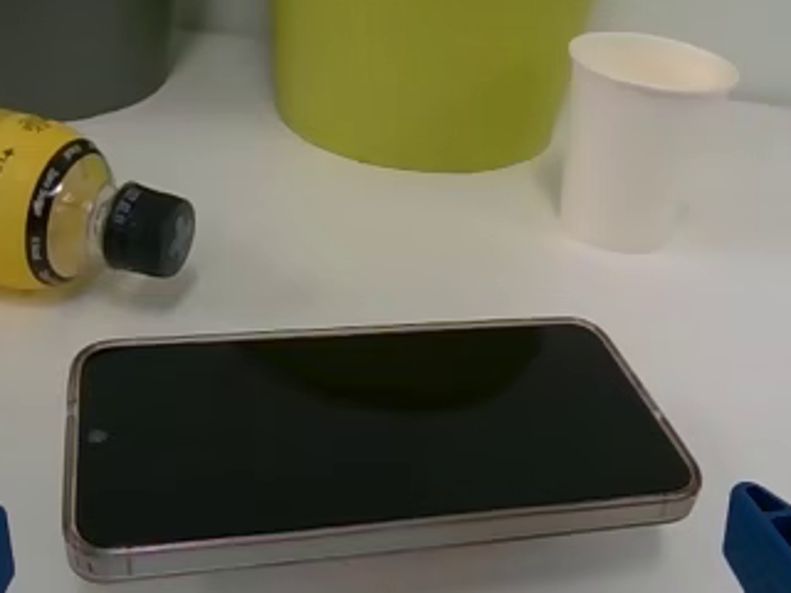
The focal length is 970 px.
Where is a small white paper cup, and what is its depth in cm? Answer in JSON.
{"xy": [634, 127], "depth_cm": 39.9}
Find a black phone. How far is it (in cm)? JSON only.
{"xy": [156, 455], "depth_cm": 24.2}
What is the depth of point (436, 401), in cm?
27.2
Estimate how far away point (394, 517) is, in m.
0.232
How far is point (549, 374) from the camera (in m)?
0.288
